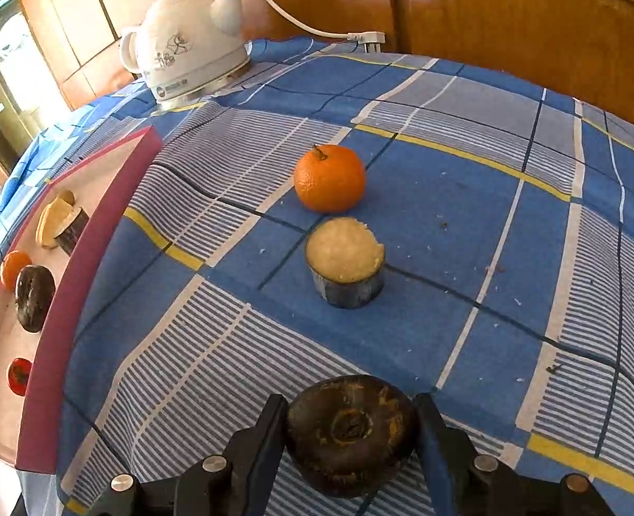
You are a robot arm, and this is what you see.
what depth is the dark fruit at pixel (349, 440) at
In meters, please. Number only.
0.086
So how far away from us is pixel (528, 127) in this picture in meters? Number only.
0.211
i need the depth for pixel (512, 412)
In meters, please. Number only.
0.098
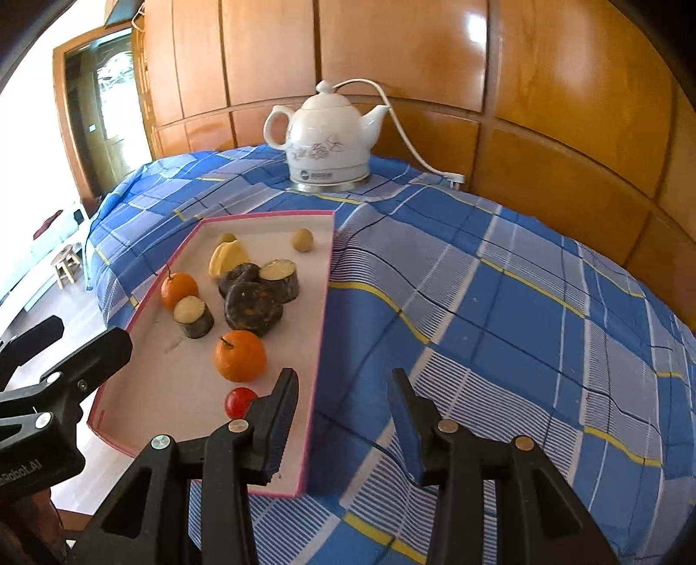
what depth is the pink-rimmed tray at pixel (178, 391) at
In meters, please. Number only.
0.182
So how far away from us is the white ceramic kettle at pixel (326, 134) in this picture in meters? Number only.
0.356
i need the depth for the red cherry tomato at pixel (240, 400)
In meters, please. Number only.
0.156
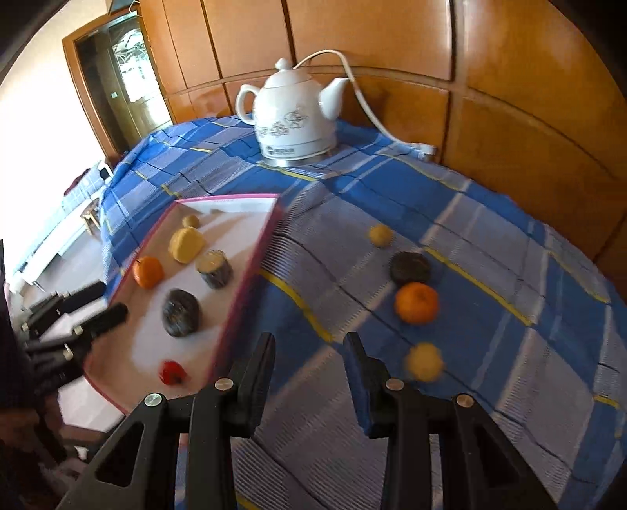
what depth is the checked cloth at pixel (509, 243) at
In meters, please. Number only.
0.244
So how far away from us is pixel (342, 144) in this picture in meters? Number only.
0.431
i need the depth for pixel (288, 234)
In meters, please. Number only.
0.268
